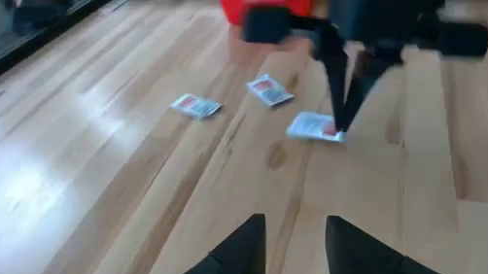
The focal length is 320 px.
Relative to the end effector, the thin white packet near (198, 107) falls on the left.
The approach depth from the fingertips to the thin white packet near (198, 107) is about 29 cm.
